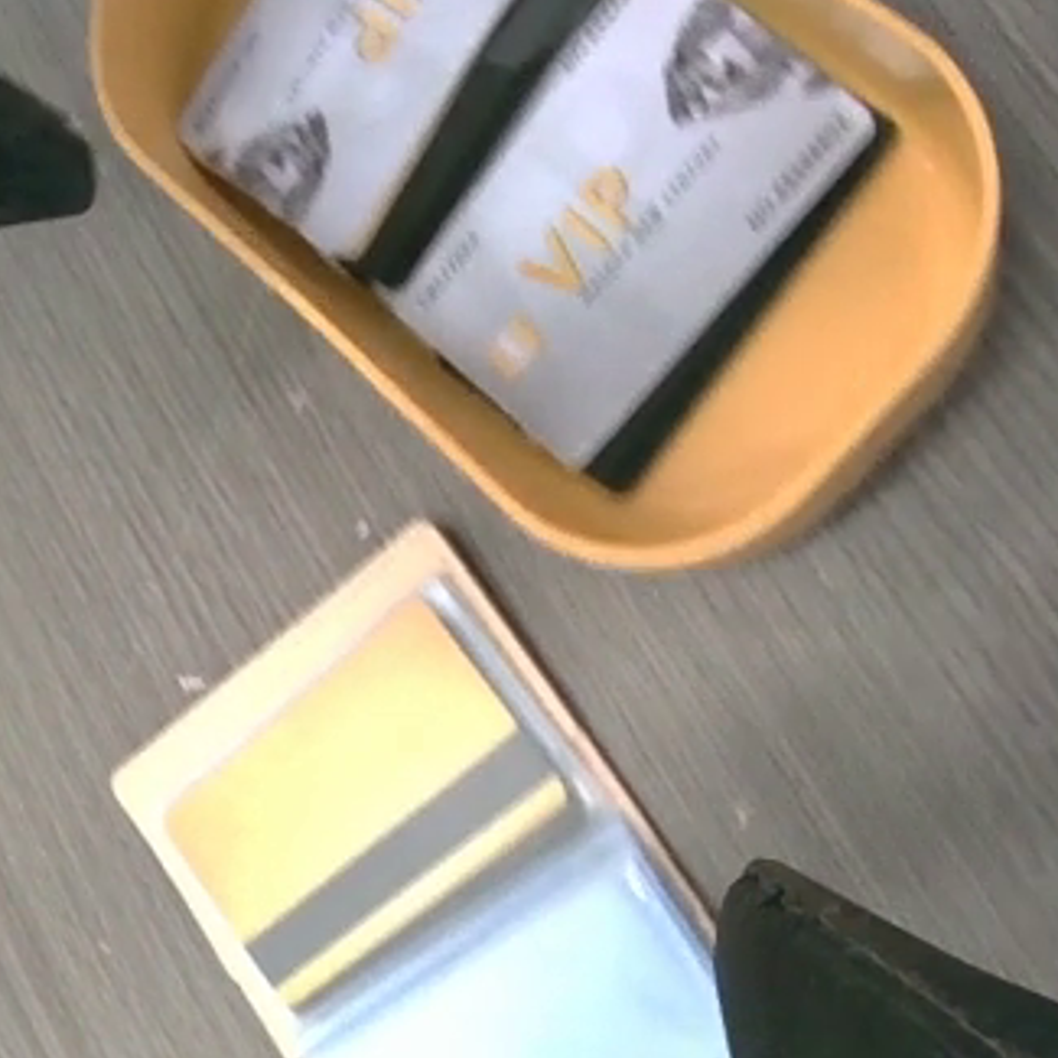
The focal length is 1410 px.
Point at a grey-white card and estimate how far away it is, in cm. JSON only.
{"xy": [685, 138], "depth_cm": 27.1}
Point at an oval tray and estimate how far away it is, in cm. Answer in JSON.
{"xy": [838, 372], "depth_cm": 26.6}
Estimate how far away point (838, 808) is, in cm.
27.4
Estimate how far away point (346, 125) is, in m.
0.296
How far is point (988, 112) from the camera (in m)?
0.257
